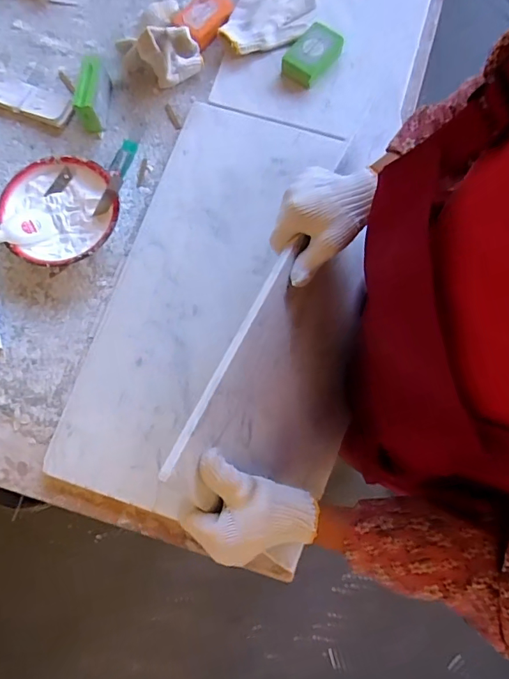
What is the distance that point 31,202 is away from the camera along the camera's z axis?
2.256 ft

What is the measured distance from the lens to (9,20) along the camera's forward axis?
82.5 centimetres

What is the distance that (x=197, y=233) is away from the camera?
0.691 meters

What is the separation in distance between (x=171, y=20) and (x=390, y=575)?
2.851ft

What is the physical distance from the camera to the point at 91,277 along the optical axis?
2.253 feet

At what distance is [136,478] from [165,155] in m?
0.499

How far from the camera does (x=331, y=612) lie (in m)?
1.321

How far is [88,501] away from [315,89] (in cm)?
72.2

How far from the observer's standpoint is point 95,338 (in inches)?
26.02

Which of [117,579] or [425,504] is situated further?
[117,579]

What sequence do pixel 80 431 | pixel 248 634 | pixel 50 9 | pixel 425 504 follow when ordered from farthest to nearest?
pixel 248 634
pixel 50 9
pixel 80 431
pixel 425 504

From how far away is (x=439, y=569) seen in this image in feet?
1.212

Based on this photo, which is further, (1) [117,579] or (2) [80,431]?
(1) [117,579]

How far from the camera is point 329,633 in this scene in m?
1.306

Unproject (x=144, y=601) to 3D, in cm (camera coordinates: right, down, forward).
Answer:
(-32.6, 77.3, 133.9)

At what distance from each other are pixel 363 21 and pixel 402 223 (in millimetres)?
620

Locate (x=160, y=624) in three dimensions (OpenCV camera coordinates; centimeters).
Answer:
(-27.1, 82.1, 130.6)

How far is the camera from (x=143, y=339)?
2.136 feet

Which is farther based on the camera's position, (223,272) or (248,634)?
(248,634)

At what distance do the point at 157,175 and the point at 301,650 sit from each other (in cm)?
132.7

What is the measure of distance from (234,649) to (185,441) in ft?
4.061

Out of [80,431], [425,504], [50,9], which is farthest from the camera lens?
[50,9]

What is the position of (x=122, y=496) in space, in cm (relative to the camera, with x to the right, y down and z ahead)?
(-17.4, 20.8, 60.2)
